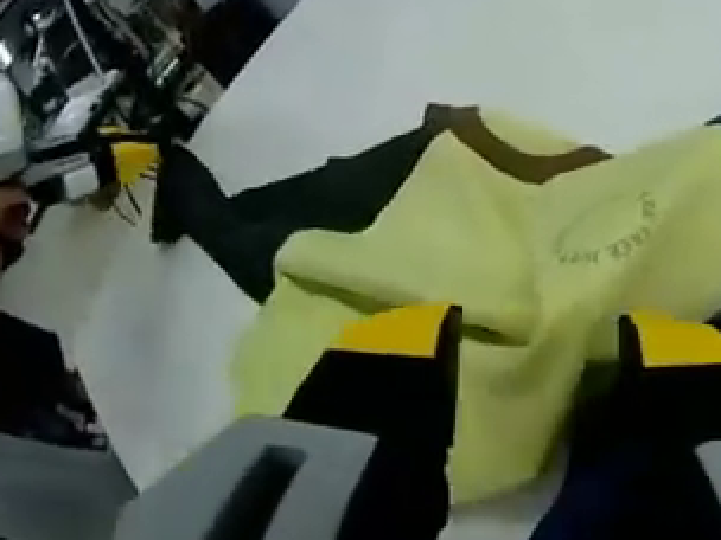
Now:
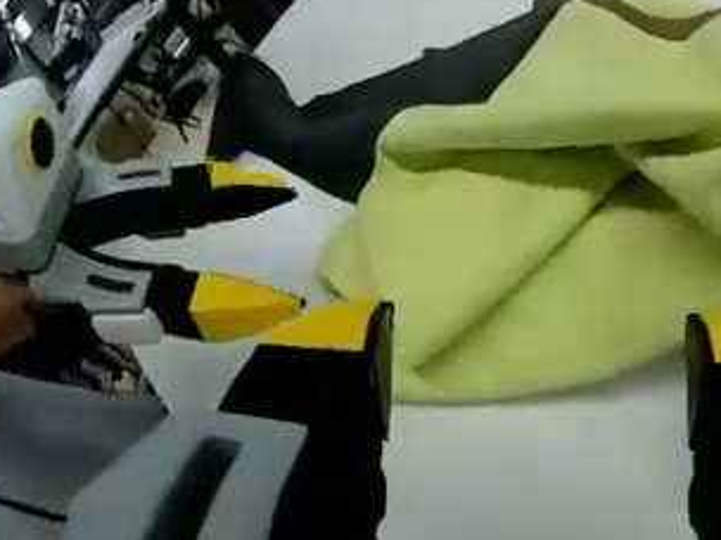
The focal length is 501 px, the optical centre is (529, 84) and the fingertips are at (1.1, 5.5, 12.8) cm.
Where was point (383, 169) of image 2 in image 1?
[280, 287]
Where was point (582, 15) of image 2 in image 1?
[449, 151]
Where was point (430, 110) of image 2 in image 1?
[318, 235]
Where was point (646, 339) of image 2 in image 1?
[481, 480]
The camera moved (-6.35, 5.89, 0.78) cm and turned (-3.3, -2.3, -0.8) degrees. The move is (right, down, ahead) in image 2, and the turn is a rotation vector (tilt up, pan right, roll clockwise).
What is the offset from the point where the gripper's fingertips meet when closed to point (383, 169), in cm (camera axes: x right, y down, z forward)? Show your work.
In image 1: (280, 287)
Lens distortion: too large to triangulate
Depth by eye ~ 26.1 cm
Right of the camera ~ -8.0 cm
Down from the camera ~ 4.6 cm
Offset = (right, down, depth) - fingertips = (-8.0, 4.6, 26.1) - (1.1, 5.5, 12.8) = (-9.1, -0.9, 13.3) cm
Between the fingers? no
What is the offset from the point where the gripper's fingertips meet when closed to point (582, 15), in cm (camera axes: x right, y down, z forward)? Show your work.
In image 1: (449, 151)
Lens distortion: small
Without the rotation = (449, 151) rotated by (3.3, 2.3, 0.8) degrees = (469, 121)
Disparity in x = 469 - 582 = -113 px
Pixels from centre = 469 - 529 = -60 px
Depth = (focal length * move right - pixels from centre * move ahead) / disparity = (501 * (-6.35) - (-60) * 0.78) / (-113) = (-3181.35 - (-46.8)) / (-113) = -3134.55 / (-113) = 27.7 cm
Right of the camera = (x - centre x) * depth / focal length = (582 - 529) * 27.7 / 501 = 2.9 cm
Down from the camera = (y - centre y) * depth / focal length = (15 - 84) * 27.7 / 501 = -3.8 cm
Offset = (right, down, depth) - fingertips = (2.9, -3.8, 27.7) - (1.1, 5.5, 12.8) = (1.8, -9.3, 14.9) cm
Between the fingers? no
